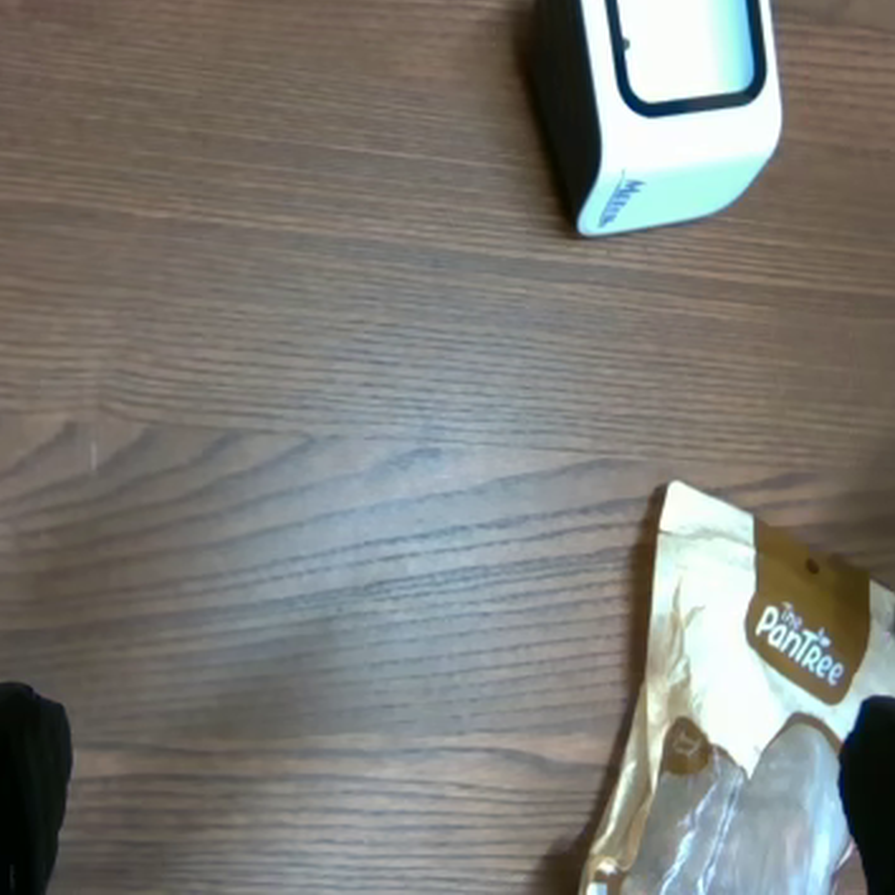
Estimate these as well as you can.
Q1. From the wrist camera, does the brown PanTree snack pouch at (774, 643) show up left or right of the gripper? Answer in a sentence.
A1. With respect to the fingers, the brown PanTree snack pouch at (774, 643) is located on the right.

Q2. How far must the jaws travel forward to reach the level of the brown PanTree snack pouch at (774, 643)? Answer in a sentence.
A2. To be level with the brown PanTree snack pouch at (774, 643), the gripper must still advance 0.223 meters.

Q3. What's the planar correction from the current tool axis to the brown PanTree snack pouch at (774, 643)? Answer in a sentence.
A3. To line the gripper up with the brown PanTree snack pouch at (774, 643) in its own frame, it should move 0.147 meters right and 0.173 meters down.

